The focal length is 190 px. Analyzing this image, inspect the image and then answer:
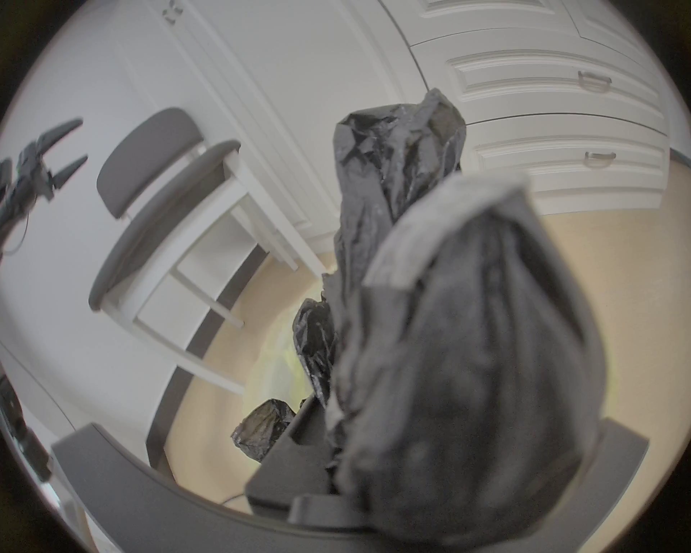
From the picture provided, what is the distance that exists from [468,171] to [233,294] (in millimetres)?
1050

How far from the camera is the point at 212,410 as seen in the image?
45.2 cm

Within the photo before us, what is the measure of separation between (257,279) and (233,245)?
22.6 cm

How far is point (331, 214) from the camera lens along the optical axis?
56.7 cm

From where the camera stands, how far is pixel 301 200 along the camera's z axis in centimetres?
55.7

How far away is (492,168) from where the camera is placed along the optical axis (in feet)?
1.018

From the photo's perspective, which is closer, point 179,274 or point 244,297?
point 179,274

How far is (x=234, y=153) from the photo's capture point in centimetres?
23.8

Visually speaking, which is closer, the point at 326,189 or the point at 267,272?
the point at 326,189

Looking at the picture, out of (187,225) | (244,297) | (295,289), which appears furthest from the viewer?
(244,297)

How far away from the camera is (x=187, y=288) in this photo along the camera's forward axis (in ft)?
1.740

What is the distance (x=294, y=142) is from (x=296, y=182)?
0.395 feet

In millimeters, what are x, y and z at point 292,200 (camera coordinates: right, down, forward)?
(-168, -246, 565)

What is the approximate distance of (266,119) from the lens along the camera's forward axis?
37.1 cm

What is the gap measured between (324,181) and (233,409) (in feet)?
2.332

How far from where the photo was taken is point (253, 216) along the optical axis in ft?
2.038

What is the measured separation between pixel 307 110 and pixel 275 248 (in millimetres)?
481

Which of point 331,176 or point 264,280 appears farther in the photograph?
point 264,280

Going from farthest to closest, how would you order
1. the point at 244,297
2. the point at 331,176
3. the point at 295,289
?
the point at 244,297
the point at 295,289
the point at 331,176

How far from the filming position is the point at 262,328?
0.613m

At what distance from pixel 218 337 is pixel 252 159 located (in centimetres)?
74.3

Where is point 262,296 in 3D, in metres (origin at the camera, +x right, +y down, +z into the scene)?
(-0.354, 0.085, 0.758)

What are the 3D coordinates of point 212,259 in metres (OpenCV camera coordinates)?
(-0.645, -0.087, 0.794)
